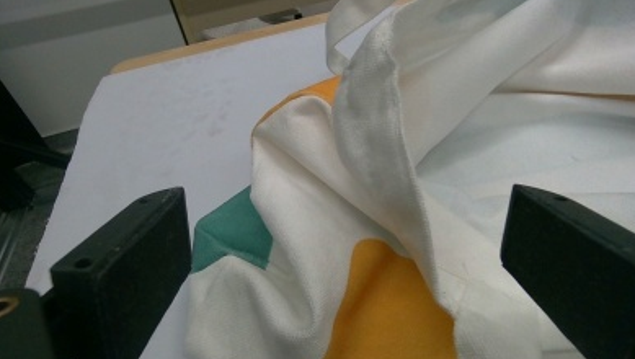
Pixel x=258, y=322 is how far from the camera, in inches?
Approximately 5.5 inches
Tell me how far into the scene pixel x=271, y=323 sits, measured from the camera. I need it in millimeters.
Approximately 131 millimeters
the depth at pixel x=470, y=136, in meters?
Approximately 0.247 meters
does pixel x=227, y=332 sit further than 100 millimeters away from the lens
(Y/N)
Y
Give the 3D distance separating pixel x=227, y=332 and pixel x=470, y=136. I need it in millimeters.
Approximately 199 millimeters
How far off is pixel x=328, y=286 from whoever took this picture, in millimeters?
Approximately 129 millimeters
